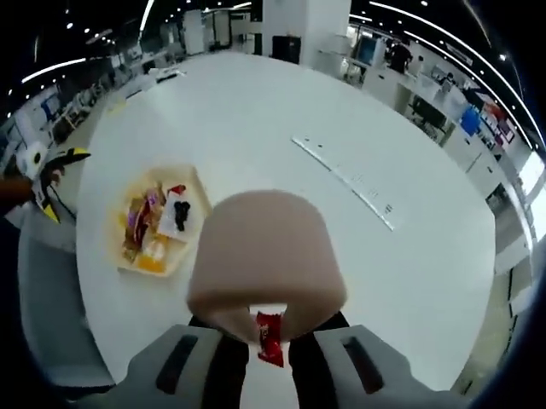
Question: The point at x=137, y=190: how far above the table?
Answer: About 1.8 centimetres

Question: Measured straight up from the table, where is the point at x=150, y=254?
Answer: About 2.1 centimetres

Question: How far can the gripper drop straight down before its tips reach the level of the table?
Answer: About 11.2 centimetres

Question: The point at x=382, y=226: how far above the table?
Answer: About 0.0 centimetres

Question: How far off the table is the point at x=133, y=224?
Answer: About 3.9 centimetres

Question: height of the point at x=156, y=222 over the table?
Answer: About 3.2 centimetres

